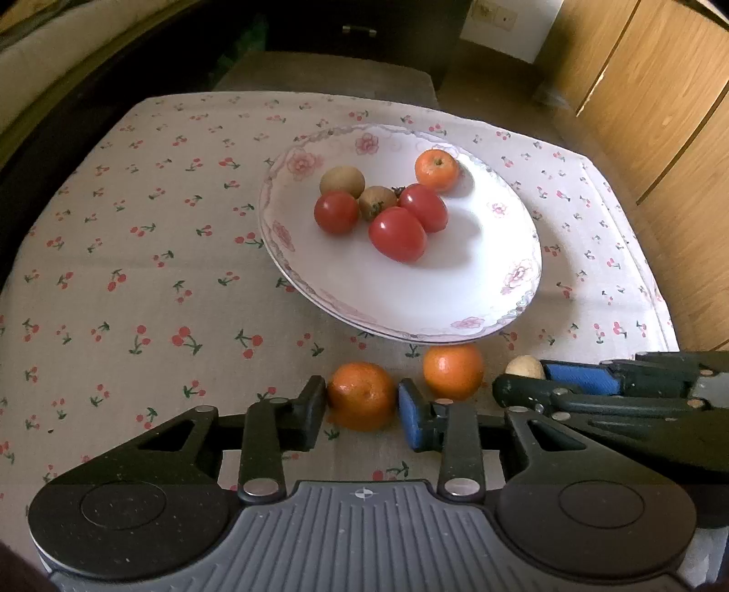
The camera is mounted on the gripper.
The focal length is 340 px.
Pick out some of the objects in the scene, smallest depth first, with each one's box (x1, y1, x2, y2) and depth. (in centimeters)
- red tomato: [369, 207, 427, 263], 19.6 cm
- red tomato: [314, 190, 359, 235], 19.9 cm
- red tomato: [400, 184, 448, 233], 21.2 cm
- white floral plate: [259, 125, 541, 343], 22.0 cm
- red tomato: [415, 149, 460, 192], 23.3 cm

